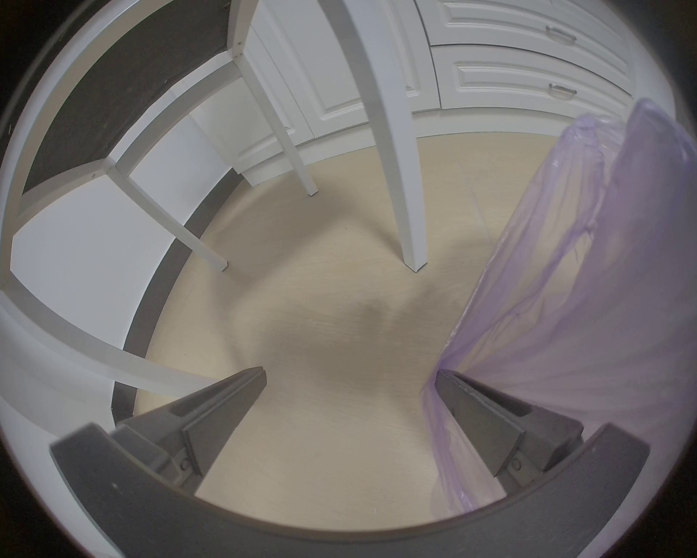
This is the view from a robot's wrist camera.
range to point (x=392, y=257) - 293 mm
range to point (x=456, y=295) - 226 mm
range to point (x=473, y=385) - 66 mm
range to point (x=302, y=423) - 208 mm
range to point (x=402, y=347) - 220 mm
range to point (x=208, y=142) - 670 mm
